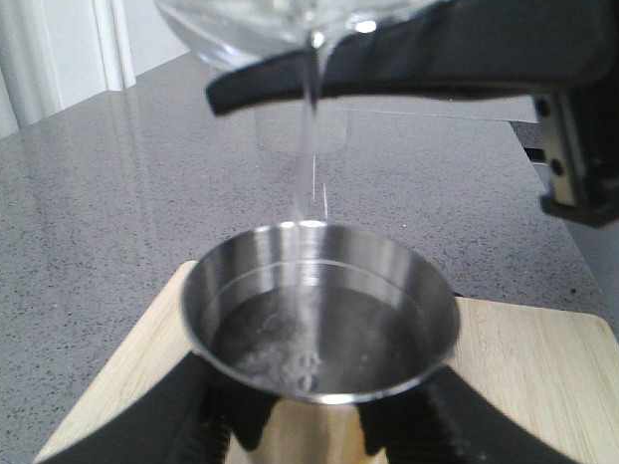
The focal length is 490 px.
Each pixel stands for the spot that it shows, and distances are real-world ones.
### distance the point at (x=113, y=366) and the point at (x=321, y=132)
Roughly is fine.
Measured point to point, the point at (x=113, y=366) and the point at (x=321, y=132) are 448 millimeters apart.

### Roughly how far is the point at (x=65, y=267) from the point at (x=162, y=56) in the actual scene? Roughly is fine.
A straight line from the point at (x=65, y=267) to the point at (x=162, y=56) would be 701 millimeters long.

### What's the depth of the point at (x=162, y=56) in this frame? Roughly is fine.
The point at (x=162, y=56) appears at a camera distance of 955 millimeters.

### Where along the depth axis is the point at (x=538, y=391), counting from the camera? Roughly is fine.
From where the picture was taken, the point at (x=538, y=391) is about 255 millimeters away.

